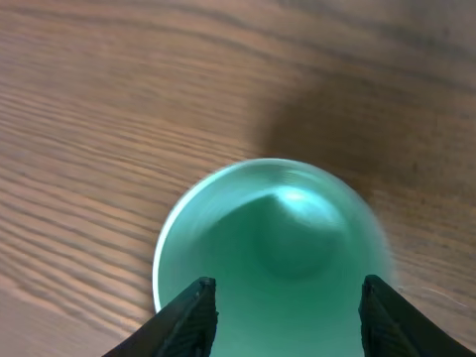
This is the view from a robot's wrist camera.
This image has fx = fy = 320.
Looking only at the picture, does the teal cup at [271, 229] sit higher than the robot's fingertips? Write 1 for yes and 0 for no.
1
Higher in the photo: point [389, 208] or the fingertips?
point [389, 208]
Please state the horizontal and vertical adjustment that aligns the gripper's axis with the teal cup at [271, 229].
0.005m left, 0.029m down
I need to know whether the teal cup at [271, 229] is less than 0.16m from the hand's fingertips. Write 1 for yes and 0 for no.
1
